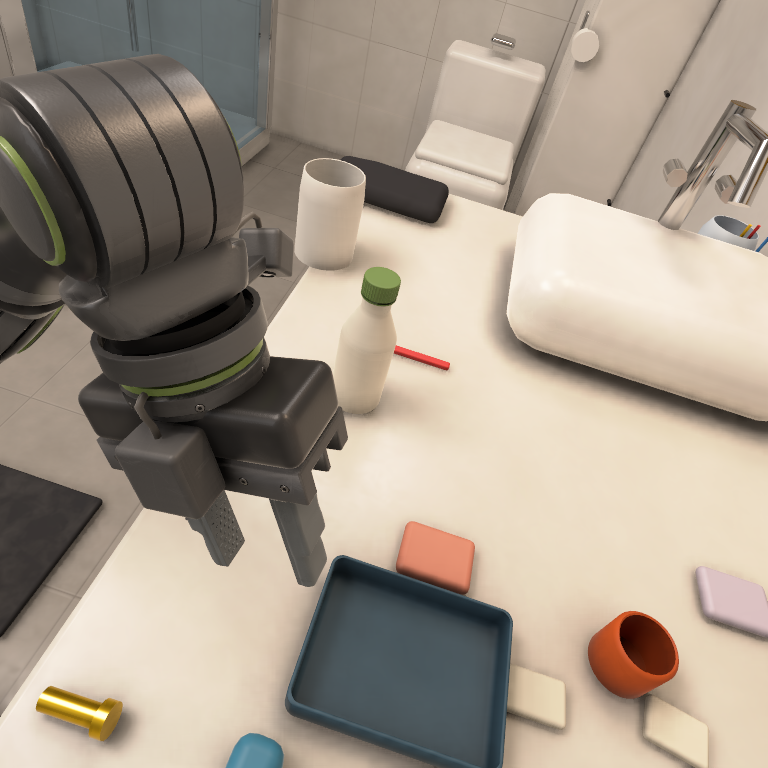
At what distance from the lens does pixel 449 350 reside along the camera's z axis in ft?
2.40

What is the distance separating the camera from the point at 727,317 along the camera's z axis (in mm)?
686

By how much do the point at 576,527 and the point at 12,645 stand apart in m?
1.18

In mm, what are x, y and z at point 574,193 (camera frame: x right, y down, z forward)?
(782, -782, 2213)

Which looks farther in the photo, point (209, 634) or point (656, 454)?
point (656, 454)

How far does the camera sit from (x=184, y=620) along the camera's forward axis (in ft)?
1.41

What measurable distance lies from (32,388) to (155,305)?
165.5 cm

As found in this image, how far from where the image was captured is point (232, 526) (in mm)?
318

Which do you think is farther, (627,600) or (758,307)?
(758,307)

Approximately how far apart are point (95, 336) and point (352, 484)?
0.36 metres

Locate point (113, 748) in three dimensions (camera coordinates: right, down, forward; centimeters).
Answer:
(-18.2, 24.6, 36.4)

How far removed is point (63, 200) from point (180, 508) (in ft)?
0.41

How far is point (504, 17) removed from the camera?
2.50m

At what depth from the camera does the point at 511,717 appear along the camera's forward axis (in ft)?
1.40

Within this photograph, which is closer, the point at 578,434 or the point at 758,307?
the point at 578,434

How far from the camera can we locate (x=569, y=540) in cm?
55.6

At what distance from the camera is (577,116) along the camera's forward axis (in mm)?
2028

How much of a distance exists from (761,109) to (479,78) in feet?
4.08

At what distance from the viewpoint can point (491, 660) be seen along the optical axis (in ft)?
1.48

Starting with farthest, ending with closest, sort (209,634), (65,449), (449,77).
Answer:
(449,77), (65,449), (209,634)

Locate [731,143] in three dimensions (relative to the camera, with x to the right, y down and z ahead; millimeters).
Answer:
(484, -335, 751)

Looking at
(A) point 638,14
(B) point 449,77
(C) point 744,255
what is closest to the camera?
(C) point 744,255

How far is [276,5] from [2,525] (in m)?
2.46
